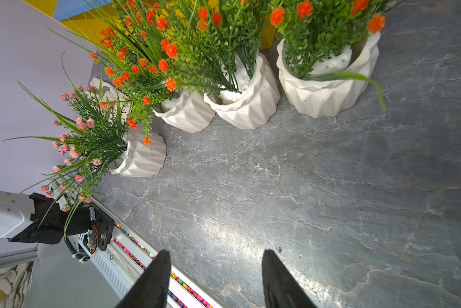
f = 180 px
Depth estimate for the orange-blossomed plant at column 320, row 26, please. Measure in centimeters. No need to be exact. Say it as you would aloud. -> fourteen centimetres
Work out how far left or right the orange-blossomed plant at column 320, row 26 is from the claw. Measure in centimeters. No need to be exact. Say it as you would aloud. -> right eight centimetres
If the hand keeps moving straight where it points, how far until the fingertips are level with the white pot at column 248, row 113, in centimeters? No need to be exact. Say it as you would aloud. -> sixteen centimetres
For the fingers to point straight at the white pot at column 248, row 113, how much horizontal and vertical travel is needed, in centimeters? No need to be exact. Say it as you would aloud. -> right four centimetres, up three centimetres
